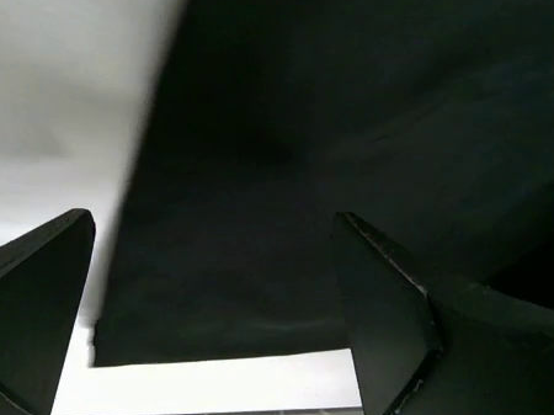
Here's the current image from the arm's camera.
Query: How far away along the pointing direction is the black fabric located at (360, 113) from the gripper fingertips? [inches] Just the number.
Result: 2.0
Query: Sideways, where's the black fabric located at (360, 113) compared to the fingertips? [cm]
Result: right by 5.5
